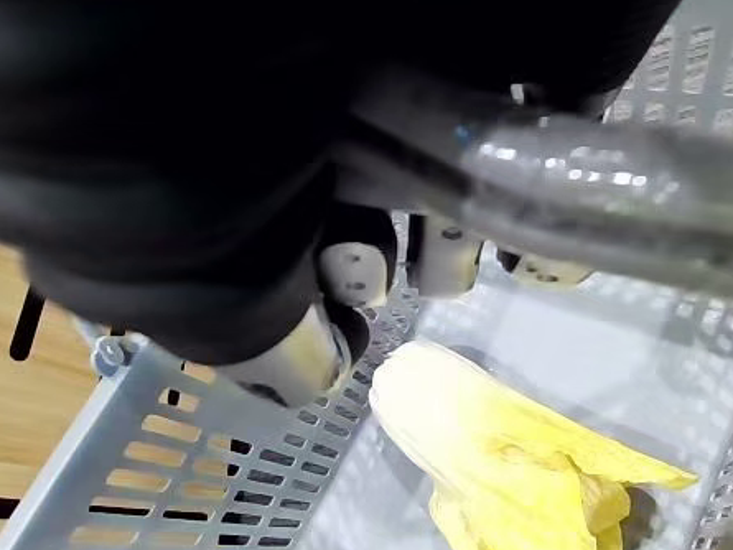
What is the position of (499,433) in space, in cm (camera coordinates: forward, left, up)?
(27.4, -7.5, -8.9)

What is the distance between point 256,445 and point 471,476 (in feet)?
0.405

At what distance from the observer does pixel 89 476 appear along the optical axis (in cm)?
21.1

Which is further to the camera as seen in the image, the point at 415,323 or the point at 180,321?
the point at 415,323

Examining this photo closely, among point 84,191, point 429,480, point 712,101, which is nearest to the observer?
point 84,191

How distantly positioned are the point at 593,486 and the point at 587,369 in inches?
3.00

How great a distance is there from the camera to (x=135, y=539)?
0.232 metres

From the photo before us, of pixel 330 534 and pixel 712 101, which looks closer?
pixel 712 101

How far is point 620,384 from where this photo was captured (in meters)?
0.293

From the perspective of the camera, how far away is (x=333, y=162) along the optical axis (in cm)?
6.9

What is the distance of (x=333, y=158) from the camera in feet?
0.224

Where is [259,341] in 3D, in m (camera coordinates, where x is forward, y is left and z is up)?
(0.074, 0.016, -0.010)

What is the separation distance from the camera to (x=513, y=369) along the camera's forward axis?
12.63 inches

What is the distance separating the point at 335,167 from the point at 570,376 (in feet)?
0.919

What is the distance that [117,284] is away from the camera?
5.9 centimetres

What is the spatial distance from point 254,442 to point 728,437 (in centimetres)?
25.4

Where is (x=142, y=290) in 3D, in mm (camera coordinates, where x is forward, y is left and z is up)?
(60, 28, -2)

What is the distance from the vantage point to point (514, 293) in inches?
13.45

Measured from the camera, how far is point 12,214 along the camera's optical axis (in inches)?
2.01

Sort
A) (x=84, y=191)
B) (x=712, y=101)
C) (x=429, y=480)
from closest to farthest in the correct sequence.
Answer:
(x=84, y=191) < (x=712, y=101) < (x=429, y=480)

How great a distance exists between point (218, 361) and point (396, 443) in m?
0.275

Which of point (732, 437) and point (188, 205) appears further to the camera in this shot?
point (732, 437)

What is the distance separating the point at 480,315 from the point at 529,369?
0.166ft
